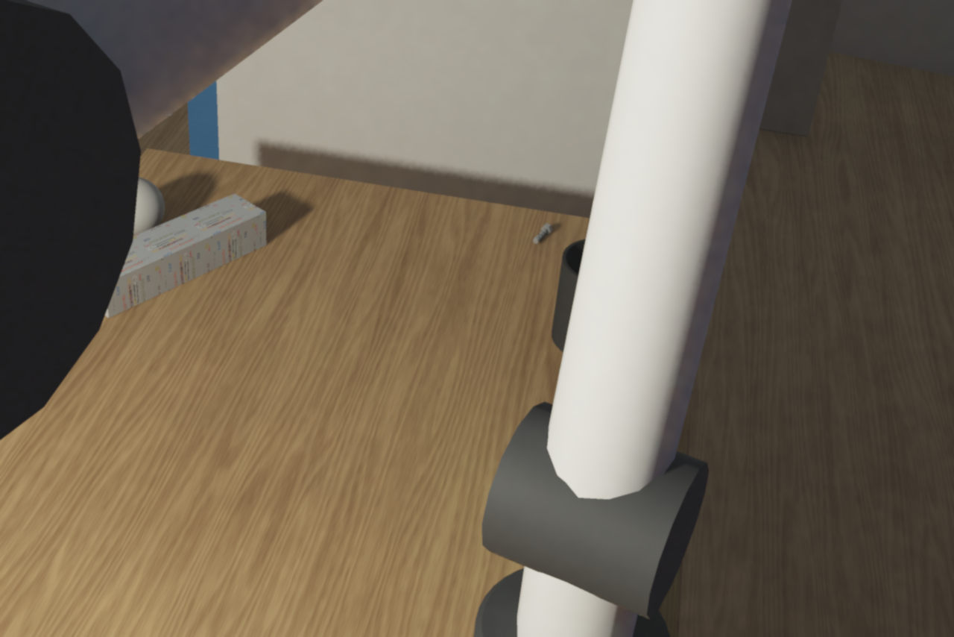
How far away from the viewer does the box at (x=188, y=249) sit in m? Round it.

1.20

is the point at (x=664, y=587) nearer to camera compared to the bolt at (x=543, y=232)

yes

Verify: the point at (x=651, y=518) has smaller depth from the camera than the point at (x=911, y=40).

yes

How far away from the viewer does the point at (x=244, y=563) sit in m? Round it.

0.94

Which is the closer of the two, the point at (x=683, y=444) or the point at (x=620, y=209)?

point at (x=620, y=209)

